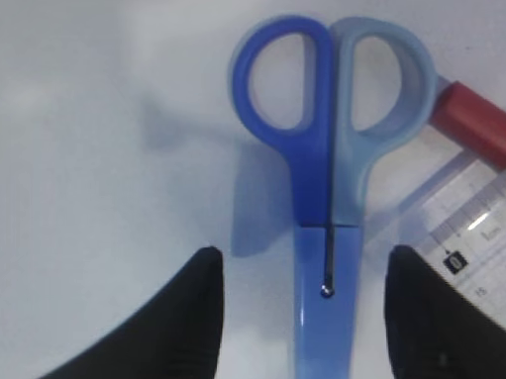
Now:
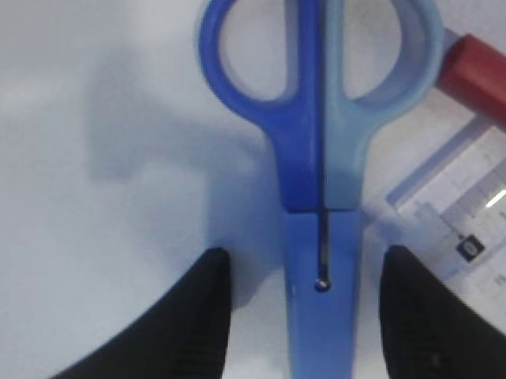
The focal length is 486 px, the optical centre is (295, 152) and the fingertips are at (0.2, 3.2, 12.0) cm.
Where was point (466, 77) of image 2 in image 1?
[455, 116]
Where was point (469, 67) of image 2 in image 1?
[457, 108]
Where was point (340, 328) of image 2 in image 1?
[342, 331]
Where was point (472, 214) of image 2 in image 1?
[458, 233]
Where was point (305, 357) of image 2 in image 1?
[309, 356]
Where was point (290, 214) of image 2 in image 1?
[302, 227]
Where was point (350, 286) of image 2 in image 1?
[351, 294]
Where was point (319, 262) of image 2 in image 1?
[325, 271]
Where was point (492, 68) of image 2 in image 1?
[476, 110]
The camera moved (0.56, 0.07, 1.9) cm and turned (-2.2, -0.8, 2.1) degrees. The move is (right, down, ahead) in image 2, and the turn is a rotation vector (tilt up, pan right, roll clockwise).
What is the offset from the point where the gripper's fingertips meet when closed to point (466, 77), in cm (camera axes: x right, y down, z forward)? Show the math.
In image 1: (455, 116)
Lens distortion: small, but there's too little parallax to triangulate reliably
Depth ≈ 10.2 cm
Right of the camera = (x - centre x) × depth / focal length = (466 - 295) × 10.2 / 486 = 3.6 cm
Down from the camera = (y - centre y) × depth / focal length = (77 - 152) × 10.2 / 486 = -1.6 cm
Offset = (right, down, depth) - fingertips = (3.6, -1.6, 10.2) - (0.2, 3.2, 12.0) = (3.4, -4.8, -1.8) cm
Between the fingers? no
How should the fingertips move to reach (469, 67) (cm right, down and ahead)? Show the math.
In image 1: (457, 108)
Lens distortion: small, but there's too little parallax to triangulate reliably
Depth ≈ 10.2 cm
Right of the camera = (x - centre x) × depth / focal length = (469 - 295) × 10.2 / 486 = 3.7 cm
Down from the camera = (y - centre y) × depth / focal length = (67 - 152) × 10.2 / 486 = -1.8 cm
Offset = (right, down, depth) - fingertips = (3.7, -1.8, 10.2) - (0.2, 3.2, 12.0) = (3.5, -5.0, -1.8) cm
Between the fingers? no
